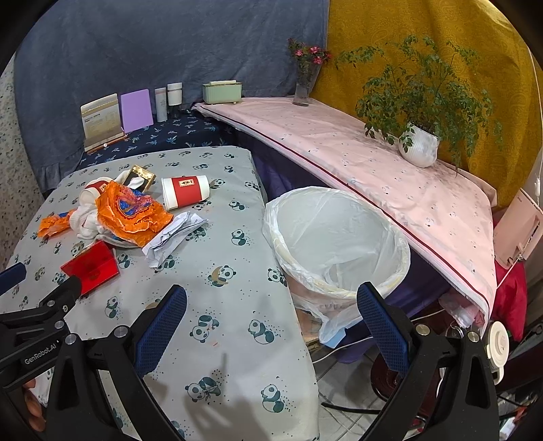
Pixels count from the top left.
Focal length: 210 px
Could you estimate how far the surface at 362,346 is from the camera?
Answer: 68.6 cm, roughly.
How much distance separates the camera from the surface at 377,336?
Answer: That's 8.0 cm.
The surface at 222,402 nearer to the lens than the surface at 164,70? True or false?
Answer: True.
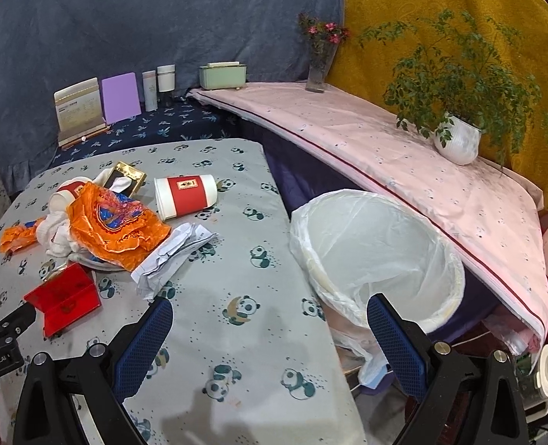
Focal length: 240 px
Could you estimate how far the surface at 206,287 is from the camera?
Answer: 24.3 cm, roughly.
How much distance separates the camera from the surface at 311,282?
Answer: That's 25.3 cm.
The surface at 181,319 nearer to the lens than the surface at 143,170? True or false?
Answer: True.
